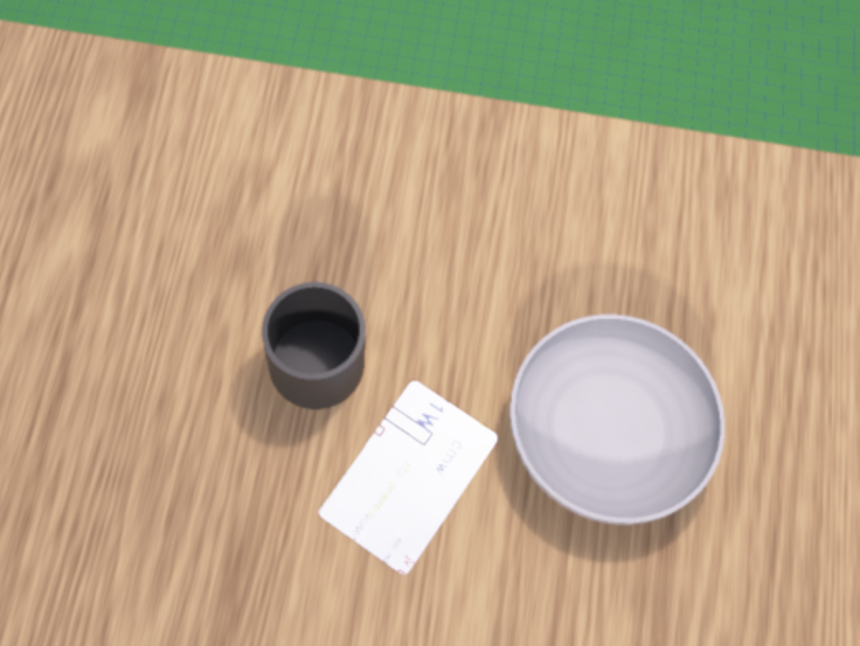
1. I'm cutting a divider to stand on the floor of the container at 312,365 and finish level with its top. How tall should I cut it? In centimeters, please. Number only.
4.6
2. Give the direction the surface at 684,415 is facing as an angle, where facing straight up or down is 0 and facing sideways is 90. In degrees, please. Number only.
30
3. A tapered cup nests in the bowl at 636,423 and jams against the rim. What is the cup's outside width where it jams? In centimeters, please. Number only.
10.3
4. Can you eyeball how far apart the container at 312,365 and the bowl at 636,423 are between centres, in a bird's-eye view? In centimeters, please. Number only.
15.7
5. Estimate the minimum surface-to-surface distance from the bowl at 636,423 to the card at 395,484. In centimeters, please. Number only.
1.6
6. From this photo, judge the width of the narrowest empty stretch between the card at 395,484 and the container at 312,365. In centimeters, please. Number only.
2.2
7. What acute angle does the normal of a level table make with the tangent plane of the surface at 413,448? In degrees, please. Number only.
90
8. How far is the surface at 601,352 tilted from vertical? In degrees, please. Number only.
59
